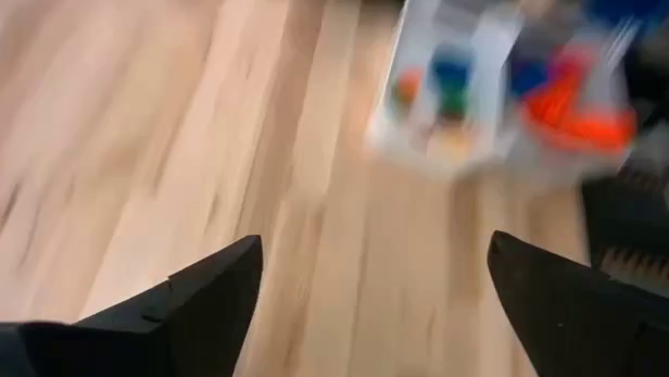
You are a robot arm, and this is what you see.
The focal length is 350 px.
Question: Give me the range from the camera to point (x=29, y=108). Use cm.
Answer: About 32.4 cm from the camera.

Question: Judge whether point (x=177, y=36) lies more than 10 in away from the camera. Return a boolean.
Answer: true

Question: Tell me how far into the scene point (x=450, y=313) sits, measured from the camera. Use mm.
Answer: Around 350 mm.

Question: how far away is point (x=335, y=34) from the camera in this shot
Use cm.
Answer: Point (x=335, y=34) sits about 45.1 cm away.

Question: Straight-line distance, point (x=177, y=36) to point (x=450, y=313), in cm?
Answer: Best guess: 41.6 cm.

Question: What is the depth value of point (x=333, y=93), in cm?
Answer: It's about 41.5 cm away.

